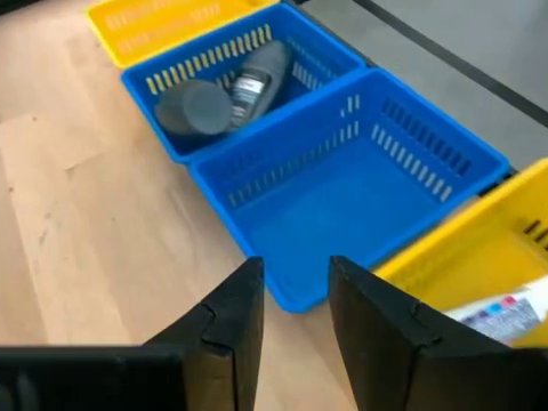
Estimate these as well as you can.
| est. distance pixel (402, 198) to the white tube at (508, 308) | 0.096 m |
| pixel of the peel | no peel in view |
